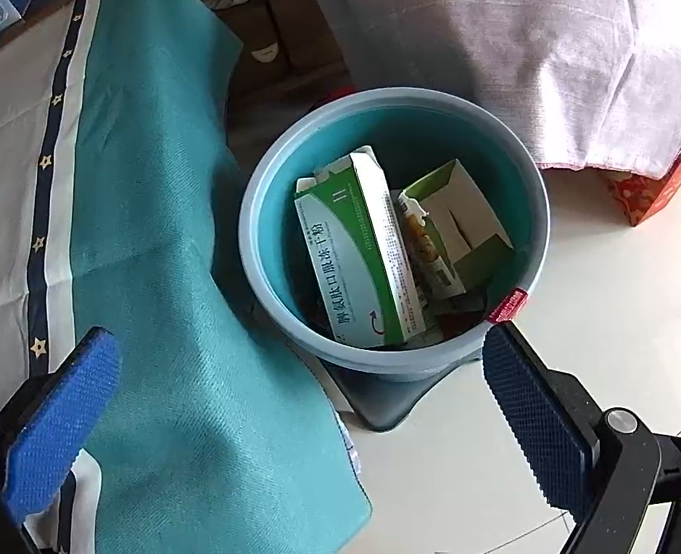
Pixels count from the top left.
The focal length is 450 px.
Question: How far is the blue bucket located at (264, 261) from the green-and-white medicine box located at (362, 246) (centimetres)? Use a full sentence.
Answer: The blue bucket located at (264, 261) and the green-and-white medicine box located at (362, 246) are 7.8 centimetres apart.

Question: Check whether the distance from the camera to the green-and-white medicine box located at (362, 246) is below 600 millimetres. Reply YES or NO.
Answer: YES

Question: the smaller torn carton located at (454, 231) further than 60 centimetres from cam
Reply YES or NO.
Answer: NO

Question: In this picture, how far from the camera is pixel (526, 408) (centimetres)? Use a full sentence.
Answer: From the viewpoint of this photo, pixel (526, 408) is 9.2 centimetres away.

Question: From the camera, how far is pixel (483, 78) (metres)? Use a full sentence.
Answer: From the viewpoint of this photo, pixel (483, 78) is 0.339 metres away.

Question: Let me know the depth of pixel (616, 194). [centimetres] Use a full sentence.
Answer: Looking through the camera, pixel (616, 194) is about 72.4 centimetres away.

